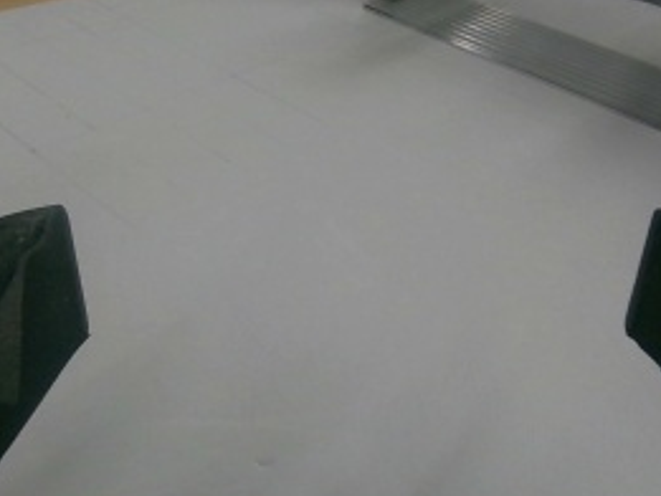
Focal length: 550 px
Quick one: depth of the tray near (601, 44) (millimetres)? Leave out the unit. 425
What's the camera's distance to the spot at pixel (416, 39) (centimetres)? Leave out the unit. 39.8
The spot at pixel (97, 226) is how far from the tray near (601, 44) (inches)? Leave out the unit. 15.5
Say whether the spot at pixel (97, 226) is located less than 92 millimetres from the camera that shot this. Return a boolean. False
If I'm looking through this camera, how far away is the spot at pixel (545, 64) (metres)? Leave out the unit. 0.388
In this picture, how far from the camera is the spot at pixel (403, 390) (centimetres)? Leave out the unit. 18.0
